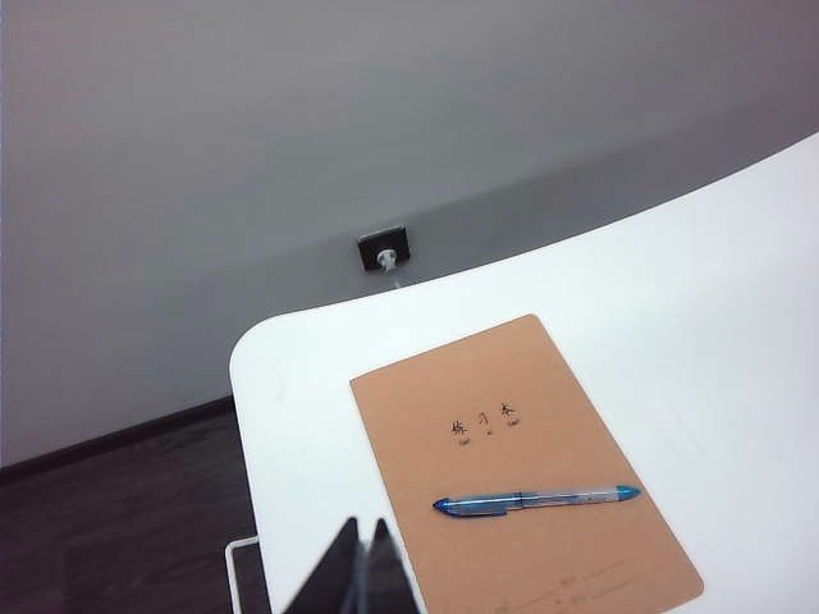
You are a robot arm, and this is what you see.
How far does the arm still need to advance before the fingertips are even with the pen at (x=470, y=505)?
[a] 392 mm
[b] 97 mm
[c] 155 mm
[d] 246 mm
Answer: [d] 246 mm
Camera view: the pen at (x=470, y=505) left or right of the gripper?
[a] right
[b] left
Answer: [a] right
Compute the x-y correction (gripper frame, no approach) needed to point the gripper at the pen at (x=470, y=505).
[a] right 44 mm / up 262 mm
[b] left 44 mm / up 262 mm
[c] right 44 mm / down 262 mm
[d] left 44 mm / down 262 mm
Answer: [c] right 44 mm / down 262 mm
